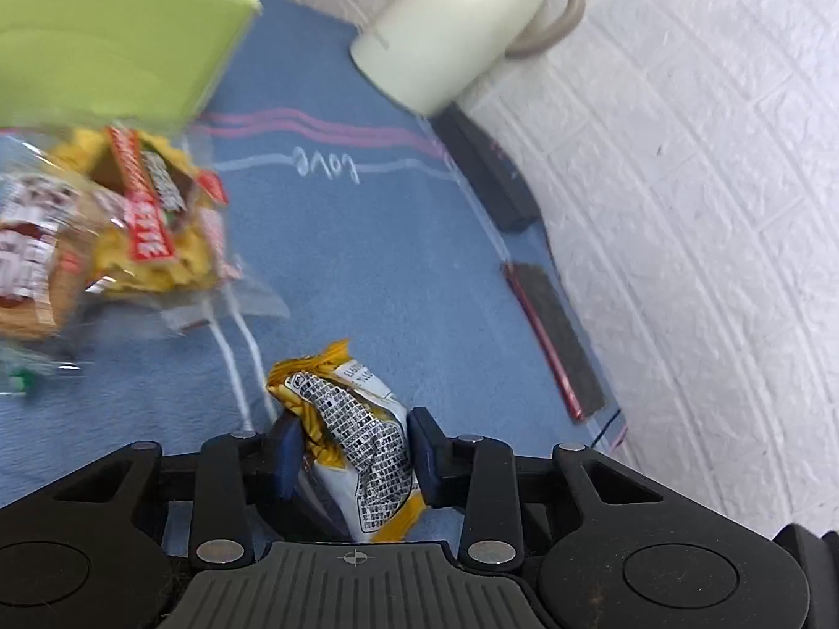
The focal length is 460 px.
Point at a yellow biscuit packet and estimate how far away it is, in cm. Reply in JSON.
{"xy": [353, 420], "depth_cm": 13.7}
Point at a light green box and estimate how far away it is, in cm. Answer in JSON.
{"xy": [151, 46], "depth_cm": 16.8}
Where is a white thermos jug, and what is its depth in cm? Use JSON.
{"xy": [469, 5], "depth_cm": 37.3}
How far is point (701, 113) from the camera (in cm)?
33.6
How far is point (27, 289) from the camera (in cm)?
10.3
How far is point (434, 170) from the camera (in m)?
0.42
